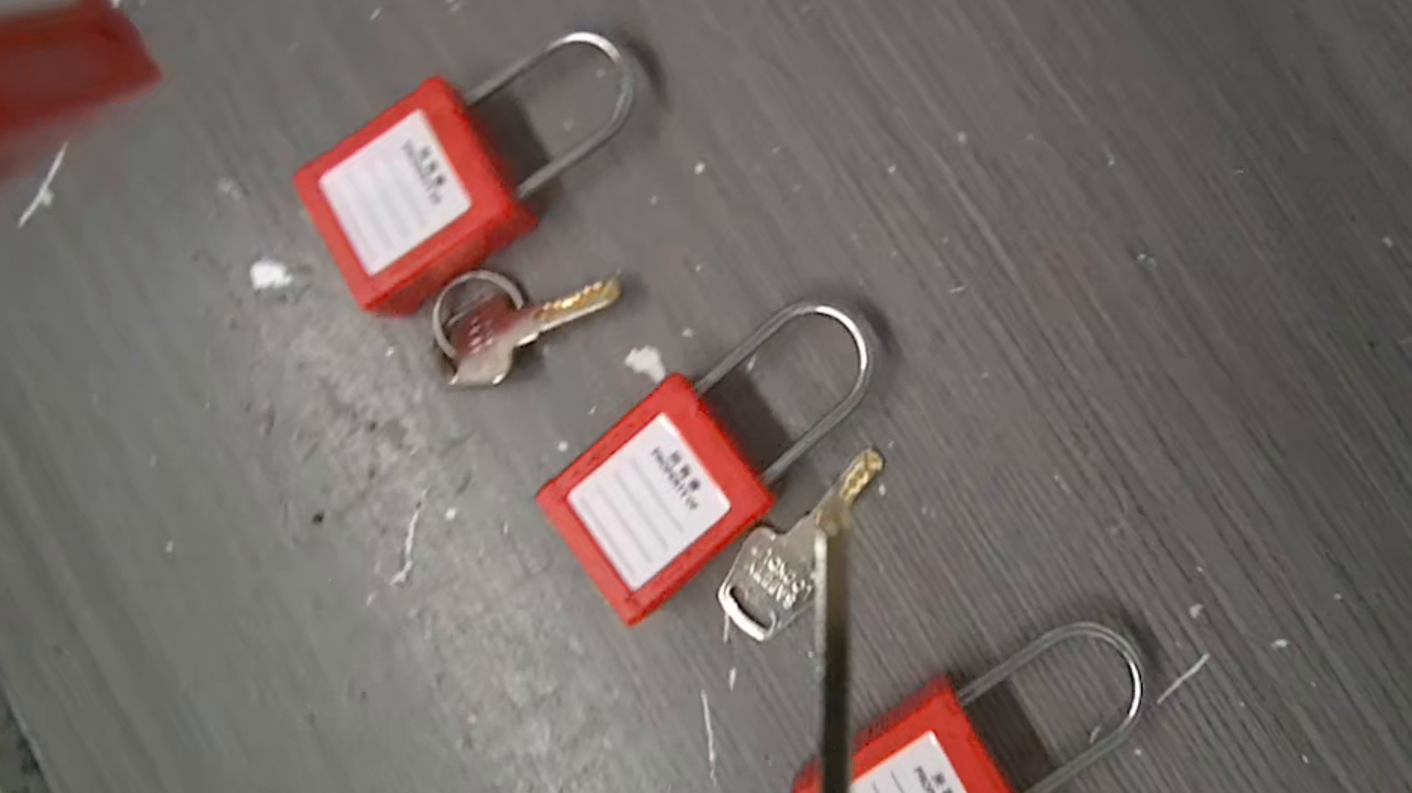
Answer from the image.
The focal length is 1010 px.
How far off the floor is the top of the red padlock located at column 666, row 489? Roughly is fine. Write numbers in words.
Two centimetres.
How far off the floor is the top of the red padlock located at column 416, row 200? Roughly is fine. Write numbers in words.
Two centimetres.
